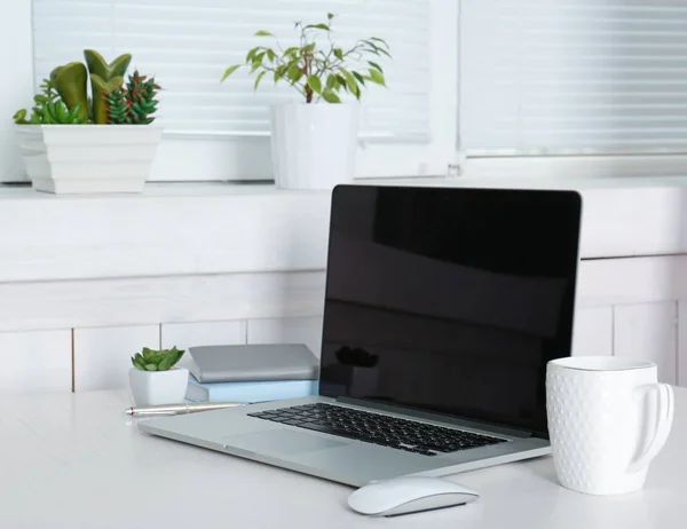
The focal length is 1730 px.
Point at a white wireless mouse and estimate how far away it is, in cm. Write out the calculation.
Position in the image: (409, 496)
Endpoints: (348, 500), (478, 494)
Size in pixels = √((478 − 348)² + (500 − 494)²) = 130 px
True size ≈ 10.5 cm
Depth = focal length × true size / size in pixels = 1730 × 10.5 / 130 = 139.7 cm
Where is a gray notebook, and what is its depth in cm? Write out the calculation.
Position in the image: (252, 363)
Endpoints: (184, 363), (318, 363)
Size in pixels = 318 − 184 = 134 px
True size ≈ 14.4 cm
Depth = focal length × true size / size in pixels = 1730 × 14.4 / 134 = 185.9 cm
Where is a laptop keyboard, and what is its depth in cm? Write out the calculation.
Position in the image: (377, 428)
Endpoints: (249, 415), (500, 442)
Size in pixels = √((500 − 249)² + (442 − 415)²) = 252 px
True size ≈ 24.2 cm
Depth = focal length × true size / size in pixels = 1730 × 24.2 / 252 = 166.1 cm
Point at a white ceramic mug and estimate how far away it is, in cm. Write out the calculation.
Position in the image: (606, 421)
Endpoints: (605, 494), (606, 356)
Size in pixels = √((606 − 605)² + (494 − 356)²) = 138 px
True size ≈ 11.6 cm
Depth = focal length × true size / size in pixels = 1730 × 11.6 / 138 = 145.4 cm
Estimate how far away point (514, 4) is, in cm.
248.9
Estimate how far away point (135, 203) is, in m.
2.001
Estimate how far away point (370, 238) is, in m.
1.817
